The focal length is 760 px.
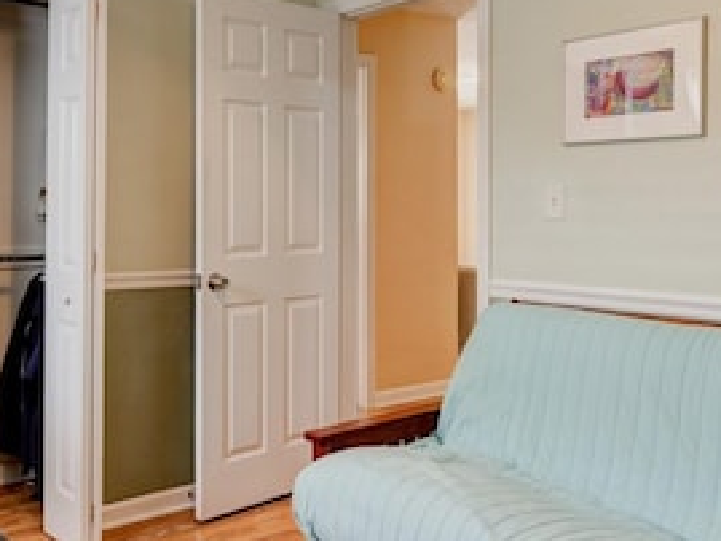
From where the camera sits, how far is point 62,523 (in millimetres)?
2700

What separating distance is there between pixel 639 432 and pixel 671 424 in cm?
8

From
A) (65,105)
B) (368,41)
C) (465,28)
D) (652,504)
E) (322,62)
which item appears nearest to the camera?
(652,504)

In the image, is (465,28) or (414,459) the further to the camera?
(465,28)

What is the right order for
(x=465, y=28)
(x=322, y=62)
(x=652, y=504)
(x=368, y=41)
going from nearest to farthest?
1. (x=652, y=504)
2. (x=322, y=62)
3. (x=368, y=41)
4. (x=465, y=28)

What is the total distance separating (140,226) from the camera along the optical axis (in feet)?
9.60

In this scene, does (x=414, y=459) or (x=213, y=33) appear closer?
(x=414, y=459)

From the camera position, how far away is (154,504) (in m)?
3.05

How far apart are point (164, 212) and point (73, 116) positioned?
0.59 metres

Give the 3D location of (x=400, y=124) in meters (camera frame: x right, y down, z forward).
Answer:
(0.22, -0.90, 4.67)

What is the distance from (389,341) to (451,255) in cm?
74

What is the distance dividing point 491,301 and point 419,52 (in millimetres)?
2422

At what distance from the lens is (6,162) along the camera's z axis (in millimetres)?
3153

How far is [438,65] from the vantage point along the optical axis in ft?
16.0

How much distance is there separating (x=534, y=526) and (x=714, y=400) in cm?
56

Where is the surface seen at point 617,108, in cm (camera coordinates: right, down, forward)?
(77, -51, 248)

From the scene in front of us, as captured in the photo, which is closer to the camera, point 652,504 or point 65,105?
point 652,504

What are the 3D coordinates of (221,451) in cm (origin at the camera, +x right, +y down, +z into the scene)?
(-56, 71, 300)

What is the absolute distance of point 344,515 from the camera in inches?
80.3

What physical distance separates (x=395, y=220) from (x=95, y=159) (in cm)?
244

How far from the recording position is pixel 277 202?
3.15 meters

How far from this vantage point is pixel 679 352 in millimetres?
2146

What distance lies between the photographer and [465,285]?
5.55 metres
